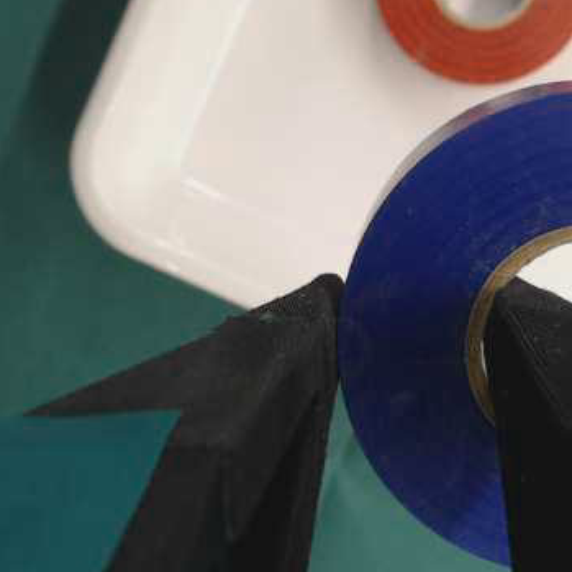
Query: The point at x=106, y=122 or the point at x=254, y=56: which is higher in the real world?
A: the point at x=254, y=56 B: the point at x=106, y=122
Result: B: the point at x=106, y=122
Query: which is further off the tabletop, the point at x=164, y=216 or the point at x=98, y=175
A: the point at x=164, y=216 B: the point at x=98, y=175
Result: B: the point at x=98, y=175
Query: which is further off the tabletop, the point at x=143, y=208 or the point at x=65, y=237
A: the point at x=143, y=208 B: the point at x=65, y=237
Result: A: the point at x=143, y=208
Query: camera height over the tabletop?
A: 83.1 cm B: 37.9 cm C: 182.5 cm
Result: B: 37.9 cm
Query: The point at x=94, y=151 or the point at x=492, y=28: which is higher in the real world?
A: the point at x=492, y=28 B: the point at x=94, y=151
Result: B: the point at x=94, y=151
